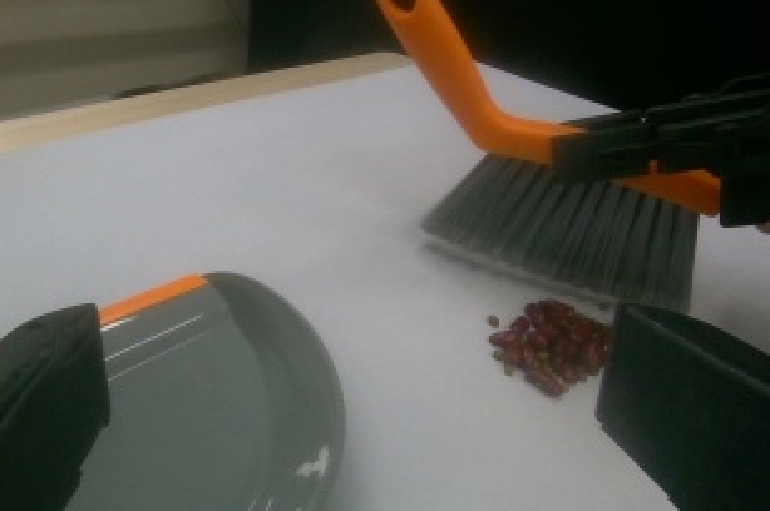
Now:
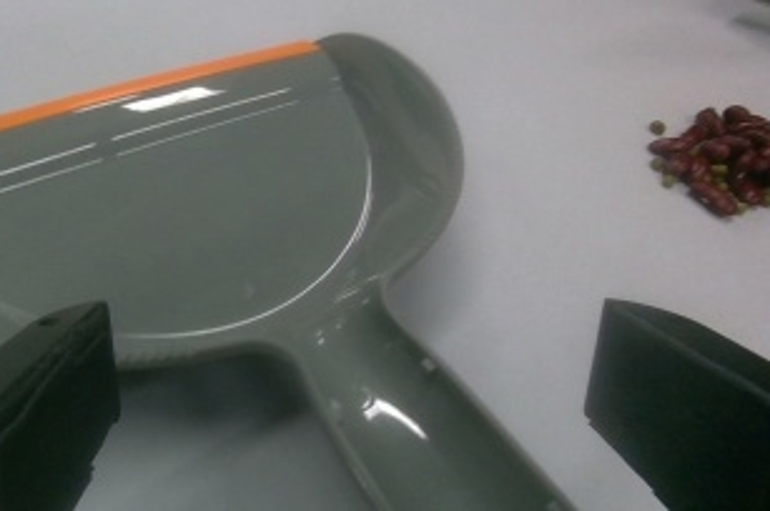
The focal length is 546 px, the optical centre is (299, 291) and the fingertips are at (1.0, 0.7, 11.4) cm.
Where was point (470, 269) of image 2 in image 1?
[365, 484]
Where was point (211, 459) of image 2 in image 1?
out of view
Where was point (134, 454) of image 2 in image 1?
out of view
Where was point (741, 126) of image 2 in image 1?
[552, 315]
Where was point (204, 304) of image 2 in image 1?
out of view
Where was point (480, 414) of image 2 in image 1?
out of view
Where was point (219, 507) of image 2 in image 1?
out of view
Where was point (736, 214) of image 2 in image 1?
[563, 392]
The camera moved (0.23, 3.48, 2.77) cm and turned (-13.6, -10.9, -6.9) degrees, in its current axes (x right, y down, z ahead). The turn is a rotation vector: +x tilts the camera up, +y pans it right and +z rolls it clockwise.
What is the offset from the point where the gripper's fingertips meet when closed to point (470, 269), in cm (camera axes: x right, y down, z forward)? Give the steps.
Same point in image 1: (365, 484)
Lens distortion: small
Without the rotation = (365, 484) rotated by (13.6, 10.9, 6.9) degrees = (452, 364)
Shift in y = 364 - 269 = 95 px
Pixels from centre = 364 - 291 = 73 px
Depth = (focal length * move down - pixels from centre * move ahead) / shift = (546 * 3.48 - 73 * 2.77) / 95 = (1900.08 - 202.21) / 95 = 1697.87 / 95 = 17.9 cm
Right of the camera = (x - centre x) * depth / focal length = (470 - 299) * 17.9 / 546 = 5.6 cm
Down from the camera = (y - centre y) * depth / focal length = (269 - 291) * 17.9 / 546 = -0.7 cm
From the fingertips = (right, down, depth) - fingertips = (5.6, -0.7, 17.9) - (1.0, 0.7, 11.4) = (4.6, -1.4, 6.5) cm
Is that point where the fingertips would close? no
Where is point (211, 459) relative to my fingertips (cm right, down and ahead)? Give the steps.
Same point in image 1: out of view, so can't triangulate
Depth by eye: about 13.2 cm
Right of the camera = (x - centre x) * depth / focal length = (211 - 299) * 13.2 / 546 = -2.1 cm
Down from the camera = (y - centre y) * depth / focal length = (459 - 291) * 13.2 / 546 = 4.1 cm
From the fingertips = (right, down, depth) - fingertips = (-2.1, 4.1, 13.2) - (1.0, 0.7, 11.4) = (-3.1, 3.4, 1.8) cm
Is that point where the fingertips would close? no
